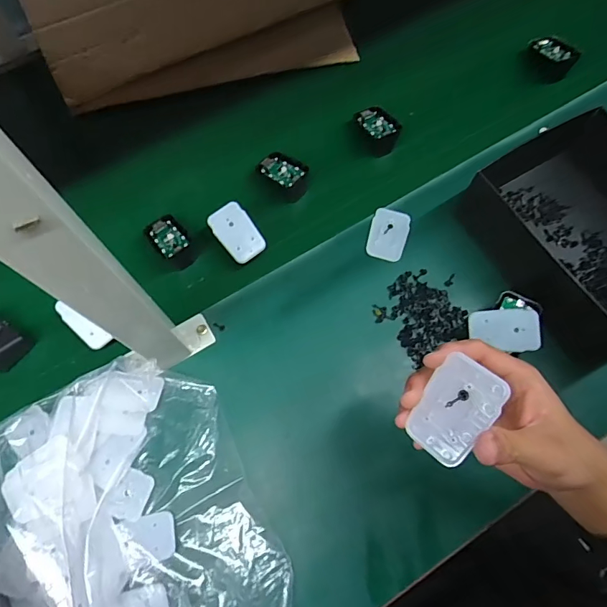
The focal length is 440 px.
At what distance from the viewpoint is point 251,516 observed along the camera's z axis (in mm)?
436

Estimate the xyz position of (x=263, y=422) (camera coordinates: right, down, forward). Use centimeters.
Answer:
(-4.3, 12.8, 47.2)

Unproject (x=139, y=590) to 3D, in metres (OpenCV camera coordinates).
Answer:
(-0.152, 0.265, 0.405)

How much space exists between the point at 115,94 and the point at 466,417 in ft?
2.069

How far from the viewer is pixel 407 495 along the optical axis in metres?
0.447

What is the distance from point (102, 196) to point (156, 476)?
0.377 metres

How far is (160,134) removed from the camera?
63.1 cm

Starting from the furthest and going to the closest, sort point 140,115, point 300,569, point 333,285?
1. point 140,115
2. point 333,285
3. point 300,569

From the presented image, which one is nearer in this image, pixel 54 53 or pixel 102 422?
pixel 102 422

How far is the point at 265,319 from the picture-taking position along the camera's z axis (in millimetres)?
509

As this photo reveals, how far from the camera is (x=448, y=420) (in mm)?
294

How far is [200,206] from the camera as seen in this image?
1.872ft

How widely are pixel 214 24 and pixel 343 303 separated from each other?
46.7 centimetres

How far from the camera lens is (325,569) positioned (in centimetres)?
42.7

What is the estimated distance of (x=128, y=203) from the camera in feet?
1.936

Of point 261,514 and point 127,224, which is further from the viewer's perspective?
point 127,224

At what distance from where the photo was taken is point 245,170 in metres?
0.589

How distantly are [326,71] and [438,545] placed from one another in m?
0.627

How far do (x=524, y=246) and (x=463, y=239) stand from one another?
0.085 metres

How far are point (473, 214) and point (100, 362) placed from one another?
467 millimetres

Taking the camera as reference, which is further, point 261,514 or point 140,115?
point 140,115

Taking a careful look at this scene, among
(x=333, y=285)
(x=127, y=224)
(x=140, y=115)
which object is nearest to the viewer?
(x=333, y=285)

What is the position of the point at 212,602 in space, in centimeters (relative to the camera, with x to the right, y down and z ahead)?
(-8.5, 27.8, 41.1)
